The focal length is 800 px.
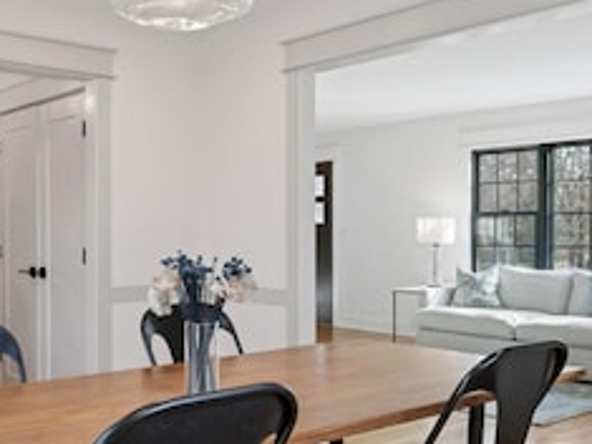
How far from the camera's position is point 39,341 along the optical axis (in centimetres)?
489

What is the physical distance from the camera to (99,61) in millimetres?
4257

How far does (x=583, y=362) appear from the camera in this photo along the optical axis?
6.45 meters

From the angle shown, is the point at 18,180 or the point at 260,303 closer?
the point at 260,303

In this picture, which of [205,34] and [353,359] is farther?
[205,34]

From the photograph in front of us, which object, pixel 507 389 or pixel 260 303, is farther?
pixel 260 303

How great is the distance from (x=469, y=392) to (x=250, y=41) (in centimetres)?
296

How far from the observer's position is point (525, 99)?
7.71 metres

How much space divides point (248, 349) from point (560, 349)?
248cm

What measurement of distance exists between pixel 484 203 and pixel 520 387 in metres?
6.71

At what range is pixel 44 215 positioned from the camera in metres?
4.89

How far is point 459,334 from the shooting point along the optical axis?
705 centimetres

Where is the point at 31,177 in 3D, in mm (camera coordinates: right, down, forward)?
(-1731, -289, 5043)

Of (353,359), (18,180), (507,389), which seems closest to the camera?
(507,389)

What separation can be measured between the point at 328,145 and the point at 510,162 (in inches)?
88.4

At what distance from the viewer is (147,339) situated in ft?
8.99

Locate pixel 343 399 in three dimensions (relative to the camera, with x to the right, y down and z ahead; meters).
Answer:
(0.12, 0.47, 2.13)

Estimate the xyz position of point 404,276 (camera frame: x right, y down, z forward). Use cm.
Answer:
(113, 60, 899)

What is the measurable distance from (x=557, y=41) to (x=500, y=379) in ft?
13.2

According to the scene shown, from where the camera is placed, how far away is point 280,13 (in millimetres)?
4318

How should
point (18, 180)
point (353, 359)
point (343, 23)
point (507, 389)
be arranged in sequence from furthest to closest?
point (18, 180), point (343, 23), point (353, 359), point (507, 389)

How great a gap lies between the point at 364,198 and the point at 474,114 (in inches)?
62.7

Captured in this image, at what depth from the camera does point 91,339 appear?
4.29 m
